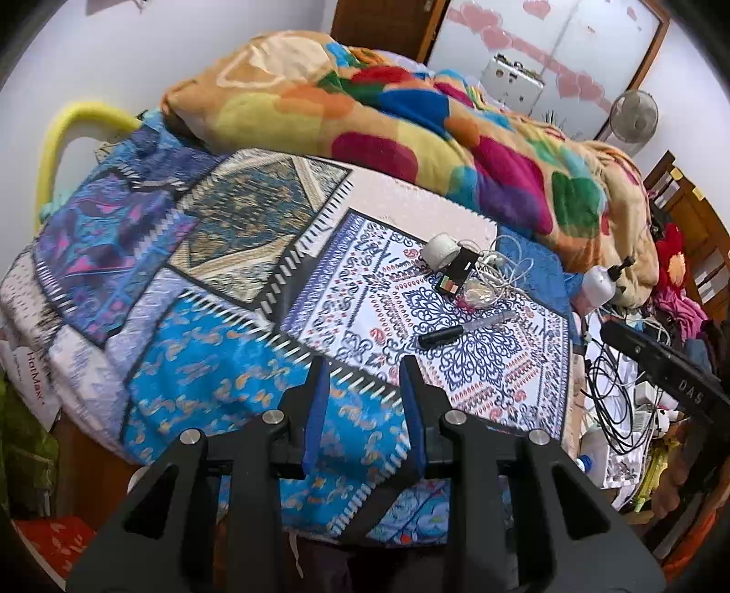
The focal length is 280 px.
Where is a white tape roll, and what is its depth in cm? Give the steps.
Pixel: (442, 250)
Edge pixels: (427, 264), (453, 238)
Size in the image = sqrt((453 - 427)^2 + (264 - 238)^2) = 37 px
True size: about 4.0 cm
Distance from the camera = focal length * true size / size in the image = 280 * 4.0 / 37 = 30.3 cm
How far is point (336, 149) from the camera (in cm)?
39.4
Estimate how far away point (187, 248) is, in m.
0.261
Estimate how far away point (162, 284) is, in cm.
23.4
